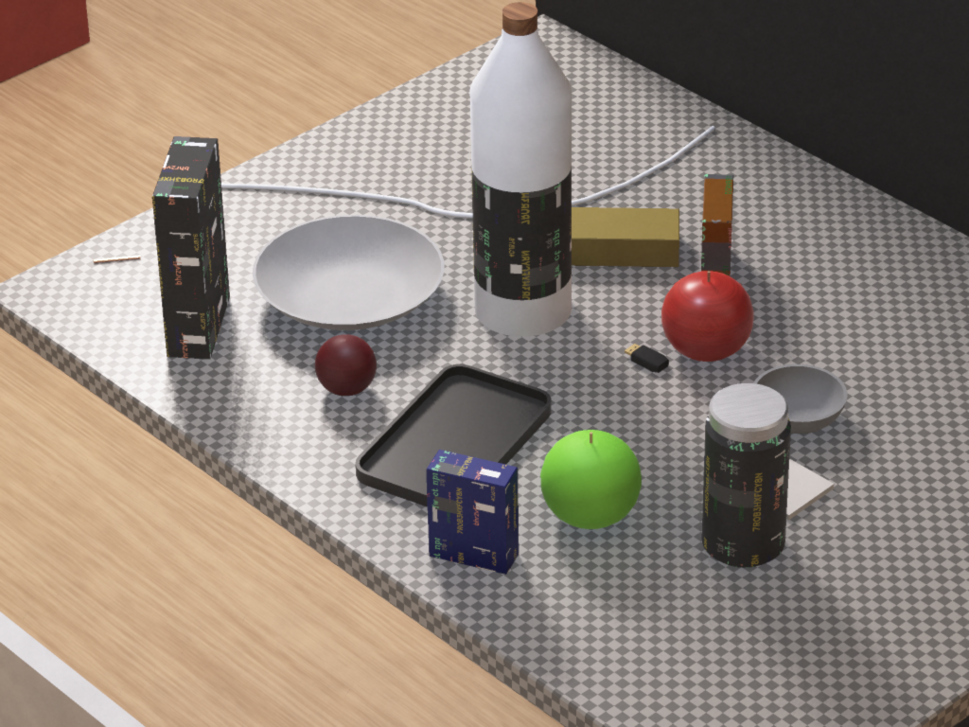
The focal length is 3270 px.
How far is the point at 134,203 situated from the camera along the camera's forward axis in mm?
4769

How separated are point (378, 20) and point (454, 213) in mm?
2137

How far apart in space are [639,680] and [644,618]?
2.90 inches

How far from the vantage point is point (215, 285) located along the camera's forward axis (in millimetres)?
2913

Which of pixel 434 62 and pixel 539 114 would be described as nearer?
pixel 539 114

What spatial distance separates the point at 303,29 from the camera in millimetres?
5159

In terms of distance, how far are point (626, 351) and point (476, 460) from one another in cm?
30.5

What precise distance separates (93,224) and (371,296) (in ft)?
5.947

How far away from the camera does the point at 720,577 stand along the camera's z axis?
265.9 centimetres

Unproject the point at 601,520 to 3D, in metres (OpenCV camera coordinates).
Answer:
(0.096, 0.128, 2.678)

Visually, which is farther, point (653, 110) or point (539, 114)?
point (653, 110)

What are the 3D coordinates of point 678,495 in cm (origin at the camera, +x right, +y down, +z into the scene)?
(16.3, 11.1, 274.6)

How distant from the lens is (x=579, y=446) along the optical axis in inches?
105.43

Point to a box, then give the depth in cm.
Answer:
(191, 247), 284.0 cm

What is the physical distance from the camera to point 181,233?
283.2 cm

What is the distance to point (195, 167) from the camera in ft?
9.344

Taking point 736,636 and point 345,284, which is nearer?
point 736,636

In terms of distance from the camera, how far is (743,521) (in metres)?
2.632
